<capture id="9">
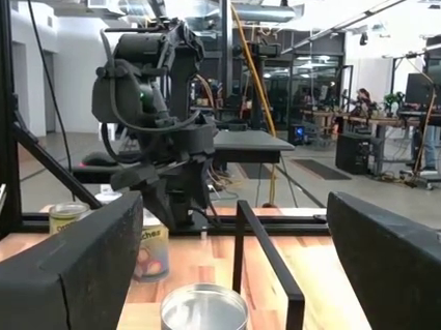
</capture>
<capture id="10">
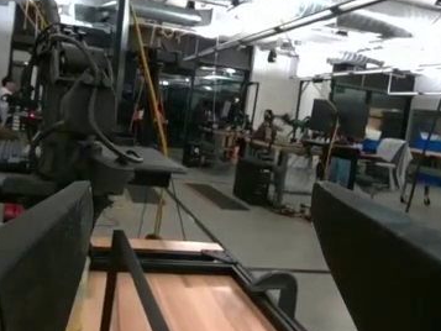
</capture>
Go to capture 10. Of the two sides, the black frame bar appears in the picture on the left.
